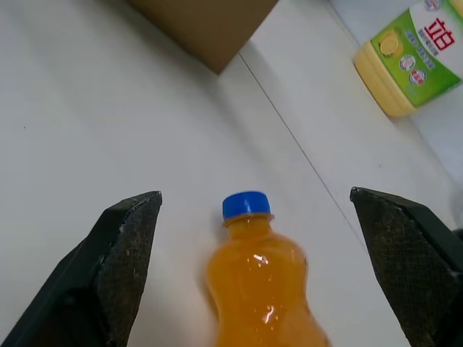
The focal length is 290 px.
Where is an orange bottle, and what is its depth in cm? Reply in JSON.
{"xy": [260, 278], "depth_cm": 13.7}
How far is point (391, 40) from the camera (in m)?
0.453
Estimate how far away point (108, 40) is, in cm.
20.7
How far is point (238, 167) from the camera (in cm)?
22.4
